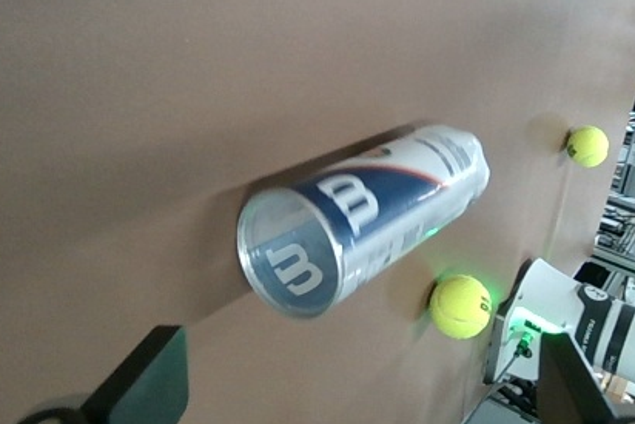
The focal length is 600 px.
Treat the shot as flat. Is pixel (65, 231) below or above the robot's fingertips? above
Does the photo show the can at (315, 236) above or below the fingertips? above
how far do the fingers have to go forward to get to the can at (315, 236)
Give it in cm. 16.2
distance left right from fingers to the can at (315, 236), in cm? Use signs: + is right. -3.7
